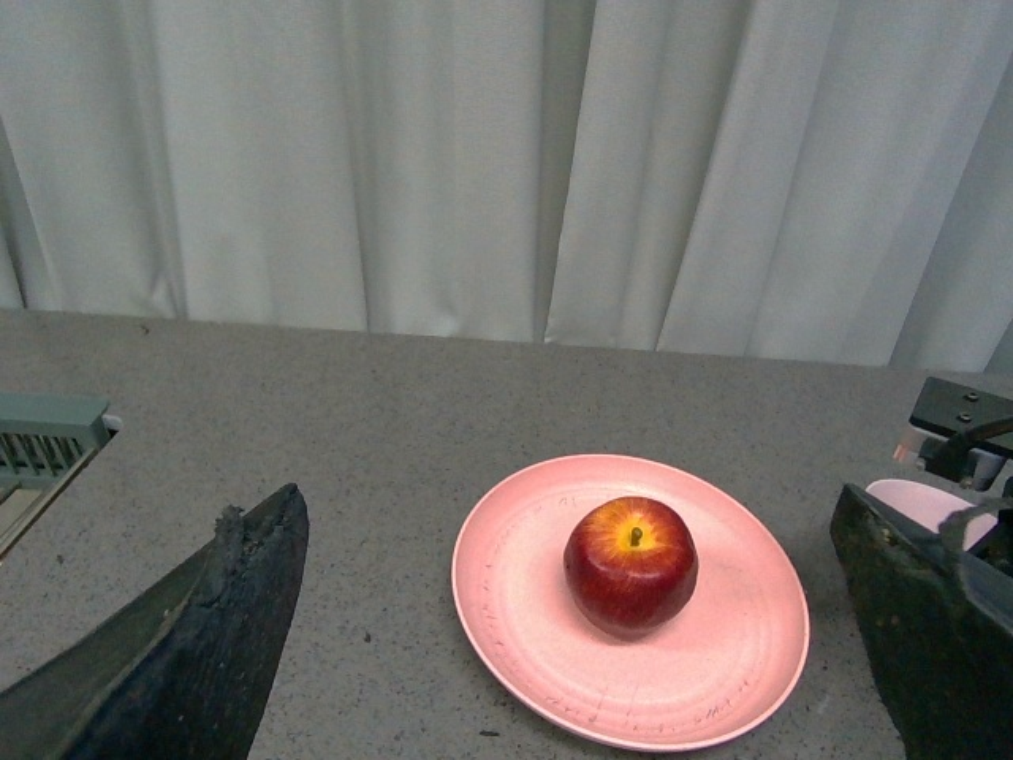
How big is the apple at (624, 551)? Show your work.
True size ≈ 7.6 cm
Edges: (601, 505), (661, 624)
Size in pixels = √((661 − 601)² + (624 − 505)²) = 133 px
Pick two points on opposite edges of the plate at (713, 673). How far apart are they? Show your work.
True size ≈ 22.2 cm
Edges: (465, 520), (794, 684)
Size in pixels = √((794 − 465)² + (684 − 520)²) = 368 px
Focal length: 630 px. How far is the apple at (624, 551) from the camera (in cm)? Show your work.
Depth = focal length × true size / size in pixels = 630 × 7.6 / 133 = 36.0 cm
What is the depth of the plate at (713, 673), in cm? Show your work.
Depth = focal length × true size / size in pixels = 630 × 22.2 / 368 = 38.0 cm
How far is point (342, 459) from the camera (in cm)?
53.1
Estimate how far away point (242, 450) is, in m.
0.535
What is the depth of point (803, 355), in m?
0.714
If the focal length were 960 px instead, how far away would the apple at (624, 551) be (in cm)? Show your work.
Depth = focal length × true size / size in pixels = 960 × 7.6 / 133 = 54.9 cm
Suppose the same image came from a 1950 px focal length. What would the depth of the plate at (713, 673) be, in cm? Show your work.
Depth = focal length × true size / size in pixels = 1950 × 22.2 / 368 = 117.6 cm
